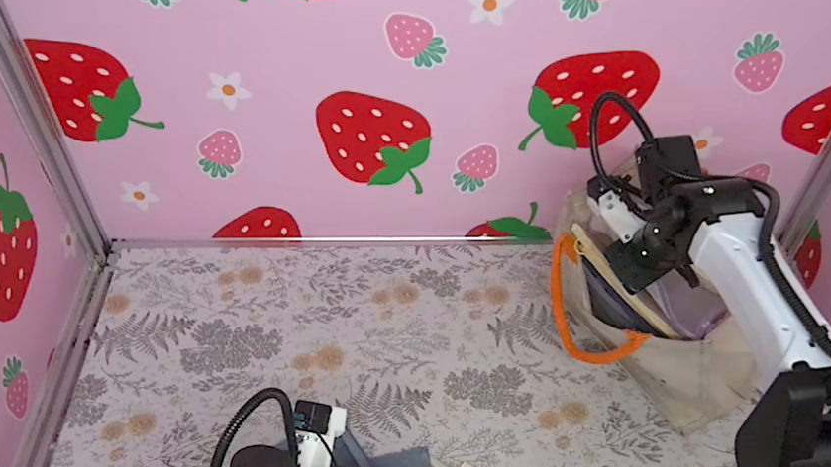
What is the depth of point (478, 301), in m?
1.16
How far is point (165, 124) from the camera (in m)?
1.10
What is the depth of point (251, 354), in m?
1.09
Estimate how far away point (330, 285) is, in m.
1.18
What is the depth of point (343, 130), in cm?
111.2
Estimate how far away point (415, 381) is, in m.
1.07
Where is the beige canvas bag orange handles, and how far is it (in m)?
(713, 376), 0.913 m
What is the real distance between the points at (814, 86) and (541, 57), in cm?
40.8
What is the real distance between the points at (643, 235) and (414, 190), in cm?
46.0
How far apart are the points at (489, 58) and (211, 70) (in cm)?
39.8
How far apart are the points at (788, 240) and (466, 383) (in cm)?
64.4
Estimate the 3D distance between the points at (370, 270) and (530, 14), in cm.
46.4
